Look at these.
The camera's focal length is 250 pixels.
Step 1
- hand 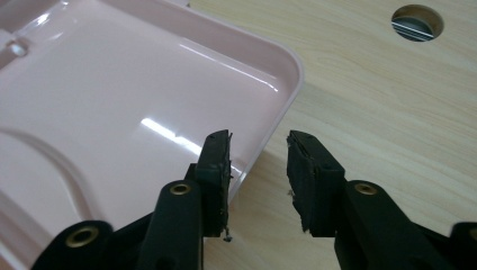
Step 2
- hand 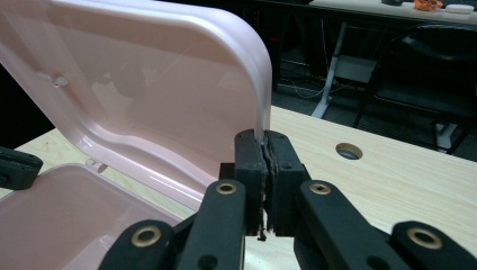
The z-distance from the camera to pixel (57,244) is 26.7 centimeters.
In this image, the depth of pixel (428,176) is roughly 42.1 centimeters.
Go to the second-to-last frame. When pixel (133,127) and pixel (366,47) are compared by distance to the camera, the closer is pixel (133,127).
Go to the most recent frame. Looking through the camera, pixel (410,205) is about 37.0 centimeters away.
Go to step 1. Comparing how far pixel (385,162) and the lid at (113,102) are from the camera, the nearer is the lid at (113,102).
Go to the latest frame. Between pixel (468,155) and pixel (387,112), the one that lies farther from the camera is pixel (387,112).
